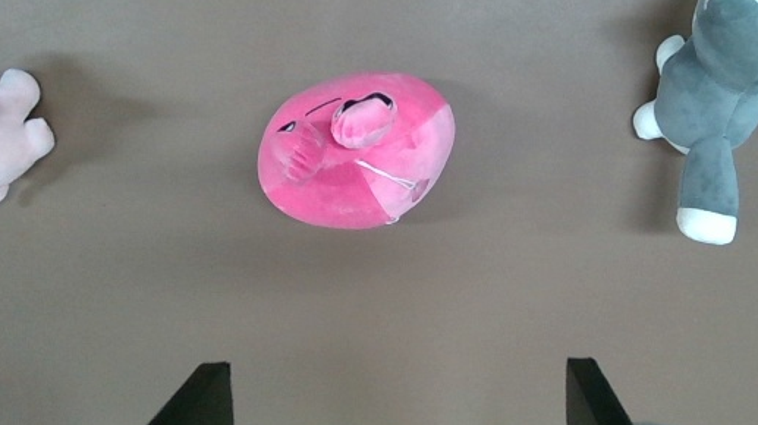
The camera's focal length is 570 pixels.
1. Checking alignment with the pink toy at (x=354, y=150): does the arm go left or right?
Left
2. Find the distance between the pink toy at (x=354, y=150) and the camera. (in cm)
Around 46.4 centimetres
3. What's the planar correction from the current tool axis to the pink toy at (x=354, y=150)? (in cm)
5.4 centimetres left / 3.5 centimetres up
